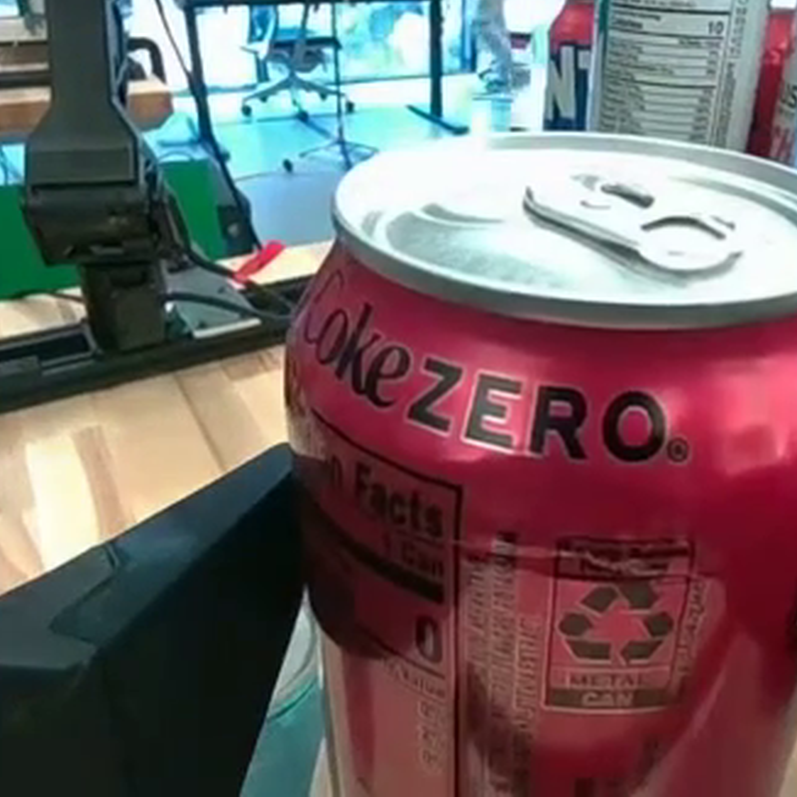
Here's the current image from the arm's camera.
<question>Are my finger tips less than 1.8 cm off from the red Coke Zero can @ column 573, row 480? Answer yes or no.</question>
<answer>No.</answer>
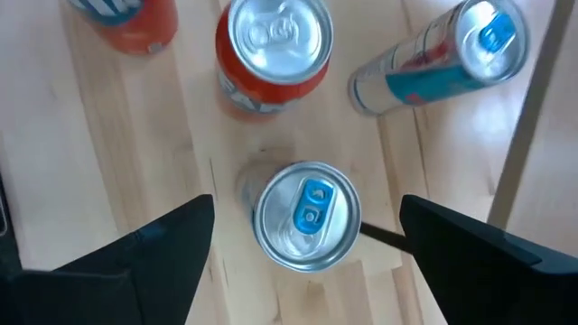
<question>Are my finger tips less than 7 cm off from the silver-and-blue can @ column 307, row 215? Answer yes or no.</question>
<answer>Yes.</answer>
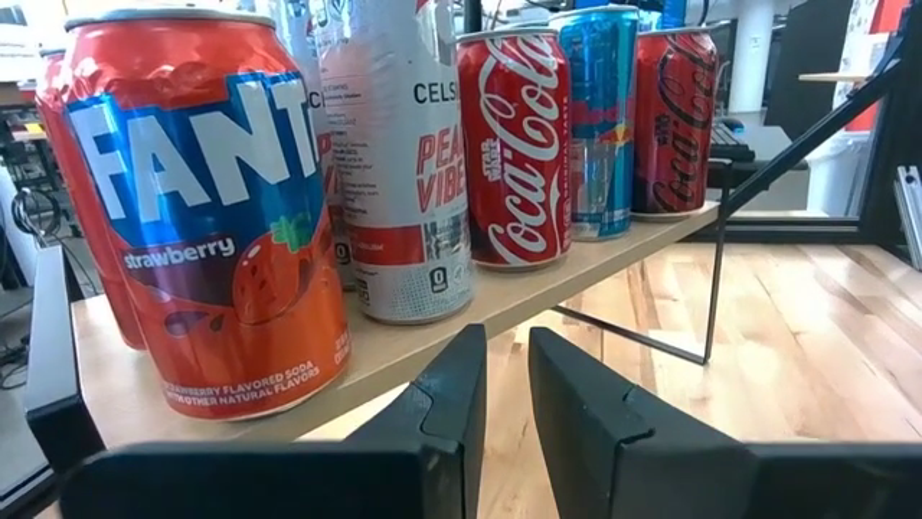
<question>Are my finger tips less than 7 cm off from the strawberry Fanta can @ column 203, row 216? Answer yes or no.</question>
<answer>No.</answer>
